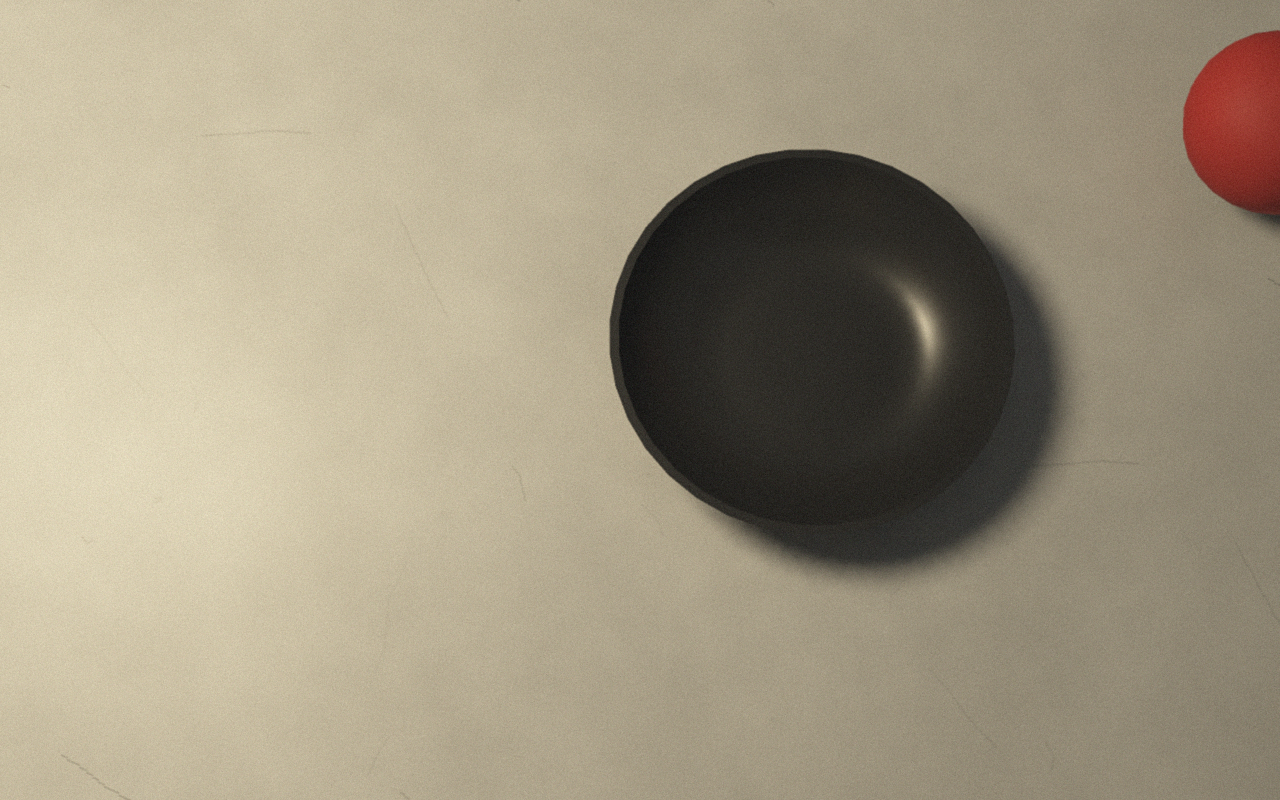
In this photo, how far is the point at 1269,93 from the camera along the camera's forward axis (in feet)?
2.18

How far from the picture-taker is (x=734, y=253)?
0.70m

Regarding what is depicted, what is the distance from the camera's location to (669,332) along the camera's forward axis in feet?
2.26

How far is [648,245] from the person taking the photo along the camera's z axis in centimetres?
68.1

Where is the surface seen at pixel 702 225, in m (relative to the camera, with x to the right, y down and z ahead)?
(0.021, -0.057, 0.693)

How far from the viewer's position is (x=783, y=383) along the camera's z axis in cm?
69.0

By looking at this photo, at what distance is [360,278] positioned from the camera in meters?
0.70

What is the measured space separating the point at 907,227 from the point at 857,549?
4.24 inches

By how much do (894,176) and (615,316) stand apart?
103 millimetres

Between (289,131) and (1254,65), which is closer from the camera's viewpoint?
(1254,65)

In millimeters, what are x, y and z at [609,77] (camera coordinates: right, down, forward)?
(-11, -111, 725)

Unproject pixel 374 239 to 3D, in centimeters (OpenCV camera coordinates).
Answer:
(-8.9, -5.4, 70.9)

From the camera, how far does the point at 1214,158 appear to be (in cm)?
67.9

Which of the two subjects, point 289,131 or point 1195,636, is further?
point 289,131

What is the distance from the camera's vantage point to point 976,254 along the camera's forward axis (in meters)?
0.68

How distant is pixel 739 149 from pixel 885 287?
0.07 meters

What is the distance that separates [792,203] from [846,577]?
12.5 cm

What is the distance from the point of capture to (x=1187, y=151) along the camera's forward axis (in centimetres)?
69.5

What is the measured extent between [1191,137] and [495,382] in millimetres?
241

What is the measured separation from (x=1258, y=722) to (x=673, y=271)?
235 millimetres
